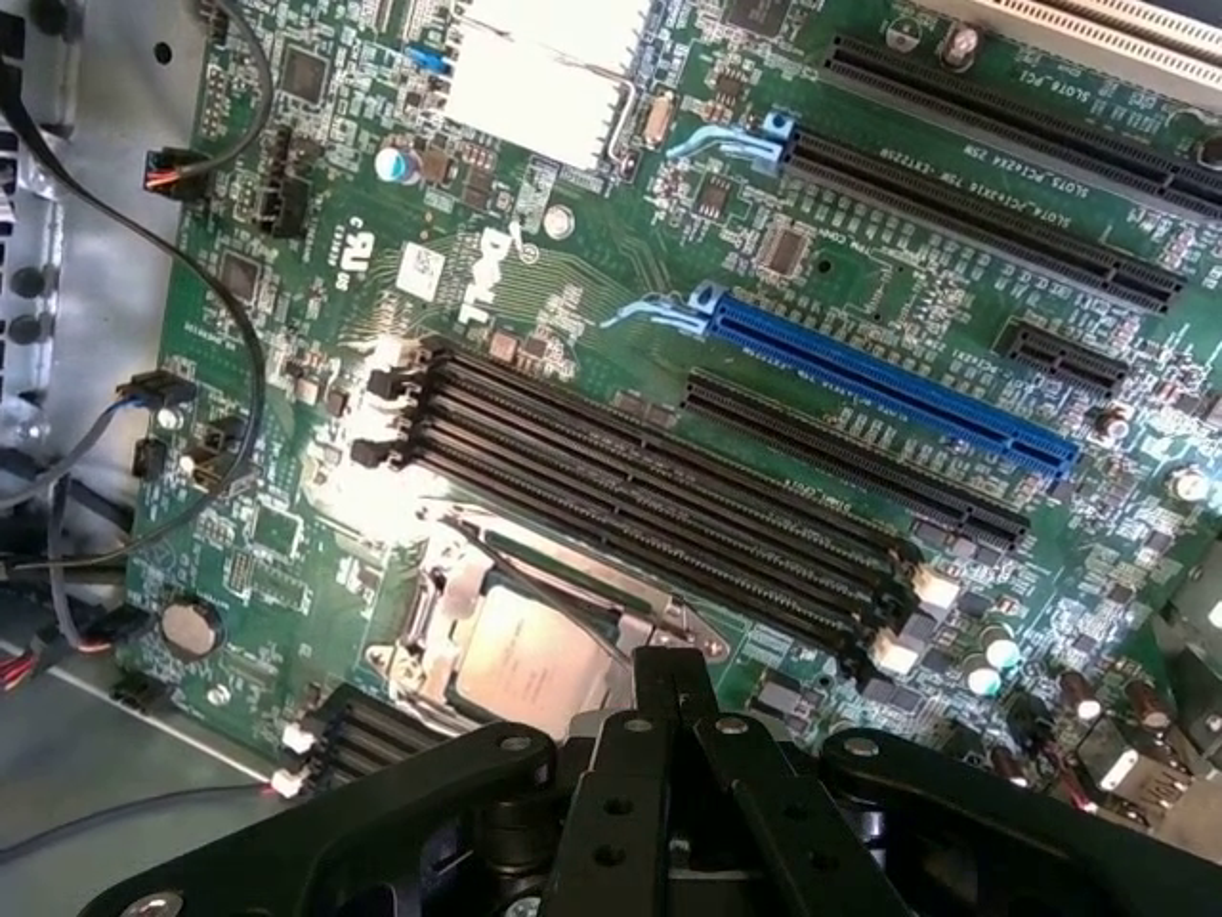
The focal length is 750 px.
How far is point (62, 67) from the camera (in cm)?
22.4
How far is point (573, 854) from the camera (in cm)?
7.6
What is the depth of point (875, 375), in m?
0.174
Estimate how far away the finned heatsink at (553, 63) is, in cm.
18.1
